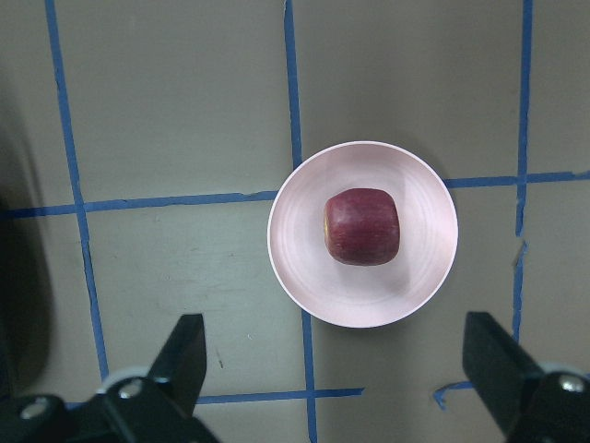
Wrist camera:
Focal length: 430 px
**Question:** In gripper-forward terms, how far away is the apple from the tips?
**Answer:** Roughly 9.2 inches

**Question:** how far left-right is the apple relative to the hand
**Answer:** Right by 1.4 inches

